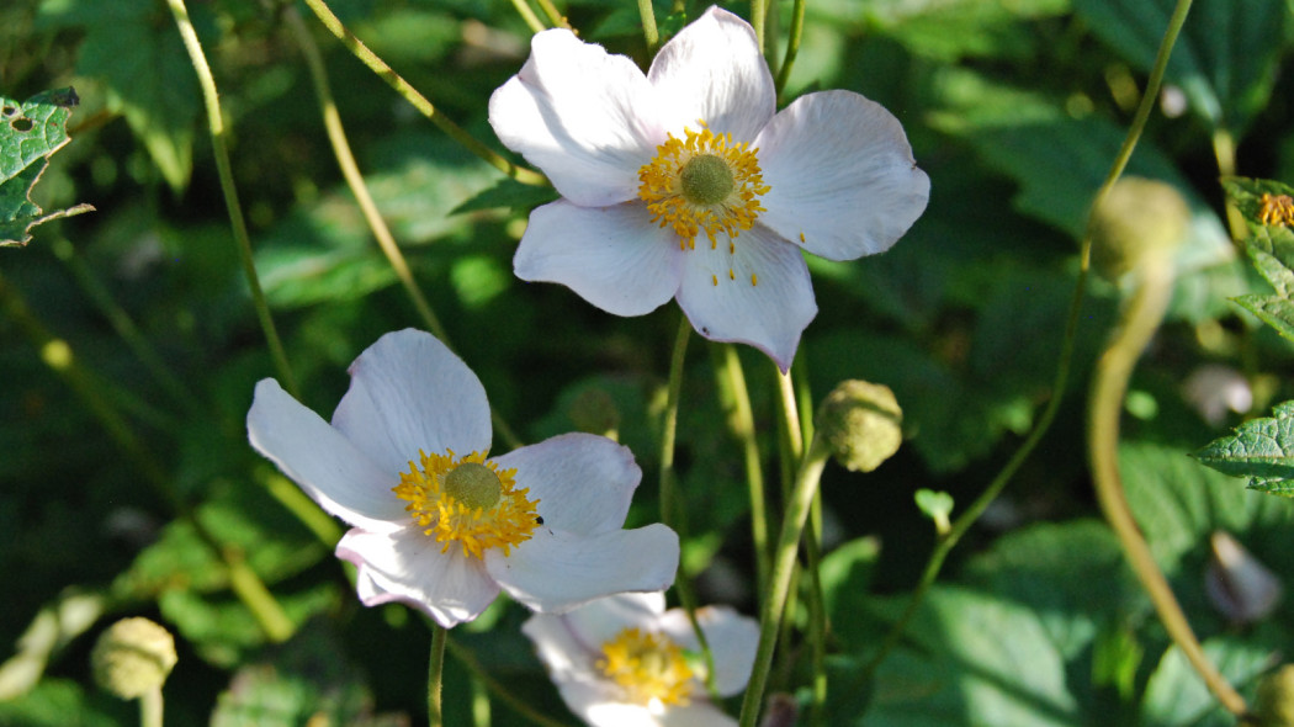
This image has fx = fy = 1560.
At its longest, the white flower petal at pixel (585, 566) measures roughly 1.0 inches.
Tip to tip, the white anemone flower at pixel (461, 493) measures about 2.5 inches.
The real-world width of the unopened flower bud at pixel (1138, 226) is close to 0.5 inches.
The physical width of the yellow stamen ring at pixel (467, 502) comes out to 0.8 inches.
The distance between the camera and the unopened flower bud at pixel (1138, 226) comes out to 7.9 inches.
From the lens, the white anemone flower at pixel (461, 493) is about 8.5 inches away.
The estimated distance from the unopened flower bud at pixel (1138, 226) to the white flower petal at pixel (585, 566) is 3.4 inches.
